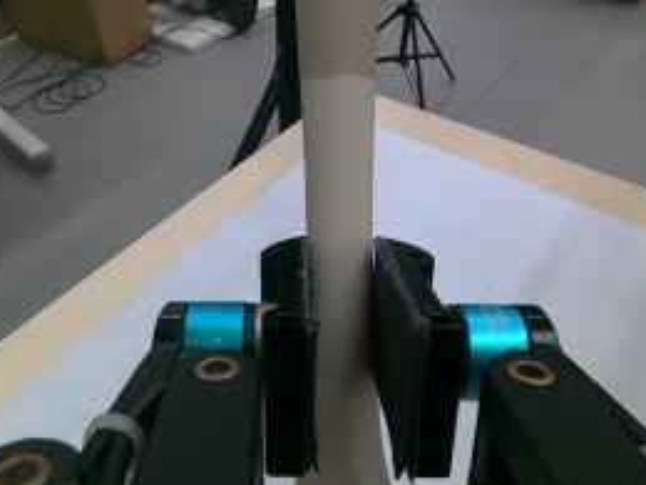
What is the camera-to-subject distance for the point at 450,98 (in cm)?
207.7

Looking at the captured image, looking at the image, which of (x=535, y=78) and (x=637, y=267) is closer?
(x=637, y=267)

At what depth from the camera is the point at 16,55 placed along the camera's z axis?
2233mm

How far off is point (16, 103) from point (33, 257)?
34.11 inches

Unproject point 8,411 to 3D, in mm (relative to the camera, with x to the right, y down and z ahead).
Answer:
(-252, 136, 413)

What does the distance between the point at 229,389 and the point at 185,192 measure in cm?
162.3

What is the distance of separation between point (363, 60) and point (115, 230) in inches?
60.26

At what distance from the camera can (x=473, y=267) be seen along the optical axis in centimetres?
54.7

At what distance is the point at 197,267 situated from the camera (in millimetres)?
534

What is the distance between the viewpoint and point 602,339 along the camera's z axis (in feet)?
1.60

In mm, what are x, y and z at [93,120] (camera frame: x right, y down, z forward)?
(-826, -437, 1898)

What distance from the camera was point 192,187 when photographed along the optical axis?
5.404 ft

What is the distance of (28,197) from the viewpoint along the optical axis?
1590 mm

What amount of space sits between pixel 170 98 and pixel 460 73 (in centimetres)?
115.6

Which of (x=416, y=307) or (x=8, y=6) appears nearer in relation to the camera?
(x=416, y=307)

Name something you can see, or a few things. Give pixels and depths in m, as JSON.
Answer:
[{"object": "spatula handle", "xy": [336, 147], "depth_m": 0.096}]

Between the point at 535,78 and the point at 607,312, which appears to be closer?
the point at 607,312

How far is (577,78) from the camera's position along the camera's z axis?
2.21 meters
